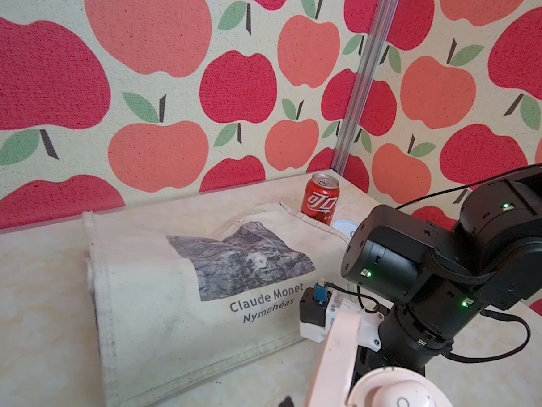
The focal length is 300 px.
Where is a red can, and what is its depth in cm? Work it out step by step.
Location: (322, 188)
Edge pixels: (304, 193), (336, 202)
Span in the image = sqrt((336 - 304)^2 + (202 - 193)^2) = 33 px
True span ≈ 6.1 cm
Distance from the camera = focal length * true span / span in the image = 300 * 6.1 / 33 = 55.5 cm
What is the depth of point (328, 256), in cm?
45.9
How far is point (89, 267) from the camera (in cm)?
29.7
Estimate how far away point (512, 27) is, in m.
0.594
